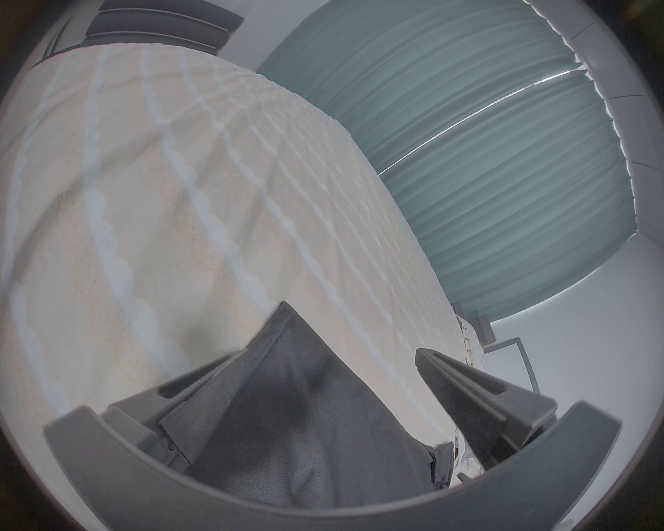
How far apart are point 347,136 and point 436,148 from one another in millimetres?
688

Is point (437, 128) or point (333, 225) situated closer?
point (333, 225)

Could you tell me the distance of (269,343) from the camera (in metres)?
0.108

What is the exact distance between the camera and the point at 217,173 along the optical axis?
14.6cm

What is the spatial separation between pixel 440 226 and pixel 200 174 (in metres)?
1.495

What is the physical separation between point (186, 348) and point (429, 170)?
1.492m

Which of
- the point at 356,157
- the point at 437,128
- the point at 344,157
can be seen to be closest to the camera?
the point at 344,157

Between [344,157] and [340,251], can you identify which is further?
[344,157]

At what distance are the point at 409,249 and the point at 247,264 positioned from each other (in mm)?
652

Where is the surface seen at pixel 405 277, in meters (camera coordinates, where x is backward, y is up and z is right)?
(-0.465, -0.032, 0.201)

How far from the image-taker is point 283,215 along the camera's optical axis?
0.195 metres

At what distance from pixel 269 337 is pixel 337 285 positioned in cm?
11.8

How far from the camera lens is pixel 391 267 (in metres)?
0.402

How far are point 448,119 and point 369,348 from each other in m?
1.510

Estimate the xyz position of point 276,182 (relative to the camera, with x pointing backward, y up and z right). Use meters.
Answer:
(-0.212, 0.107, -0.069)

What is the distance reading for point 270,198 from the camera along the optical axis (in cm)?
18.9

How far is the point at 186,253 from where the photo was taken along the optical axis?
103mm

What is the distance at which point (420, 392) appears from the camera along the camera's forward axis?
0.275m

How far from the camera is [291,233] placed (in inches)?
7.62

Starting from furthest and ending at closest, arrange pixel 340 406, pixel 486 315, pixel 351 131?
1. pixel 486 315
2. pixel 351 131
3. pixel 340 406

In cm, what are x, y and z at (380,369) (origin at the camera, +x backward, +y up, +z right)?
(-21.5, -13.8, 6.6)

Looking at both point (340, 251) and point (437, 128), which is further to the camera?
point (437, 128)

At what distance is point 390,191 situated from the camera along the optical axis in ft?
4.234
